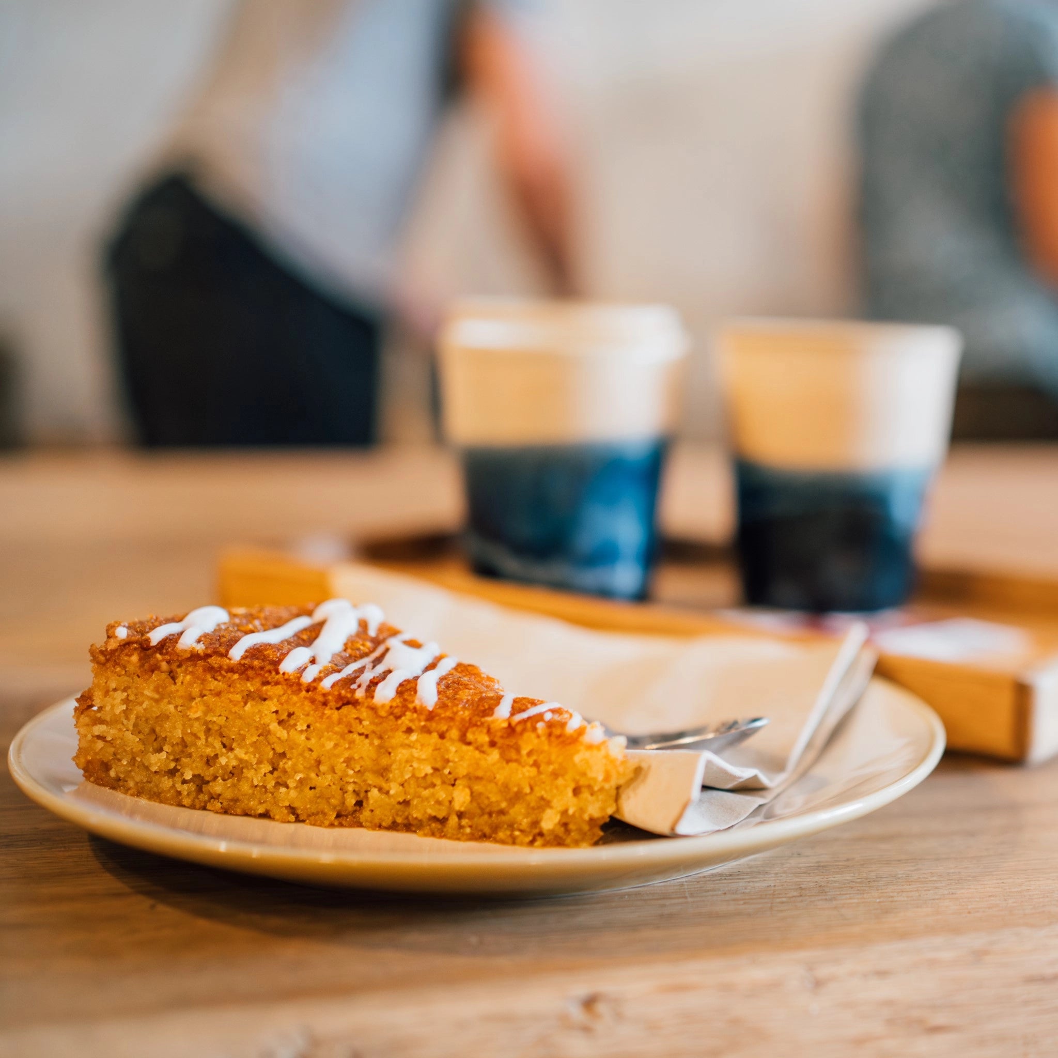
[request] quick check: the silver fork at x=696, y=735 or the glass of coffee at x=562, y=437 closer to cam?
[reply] The silver fork
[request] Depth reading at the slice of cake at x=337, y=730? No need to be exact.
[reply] 13 inches
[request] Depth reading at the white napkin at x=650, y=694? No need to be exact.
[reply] 15 inches
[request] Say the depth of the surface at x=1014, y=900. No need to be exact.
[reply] 13 inches
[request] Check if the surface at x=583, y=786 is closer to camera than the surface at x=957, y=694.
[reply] Yes
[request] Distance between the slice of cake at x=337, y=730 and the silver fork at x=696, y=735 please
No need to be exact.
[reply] 3 inches
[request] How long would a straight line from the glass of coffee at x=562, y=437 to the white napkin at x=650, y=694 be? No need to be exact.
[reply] 5 inches
